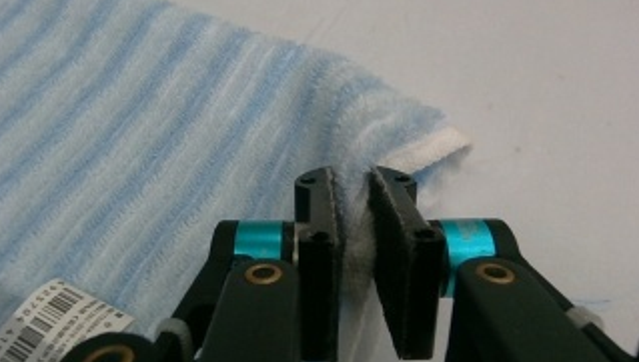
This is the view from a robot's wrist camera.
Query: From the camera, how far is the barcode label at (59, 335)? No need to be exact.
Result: Close to 9 centimetres.
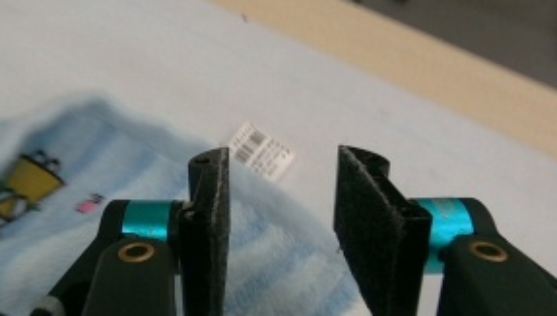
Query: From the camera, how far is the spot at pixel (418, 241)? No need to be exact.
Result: Close to 7 centimetres.
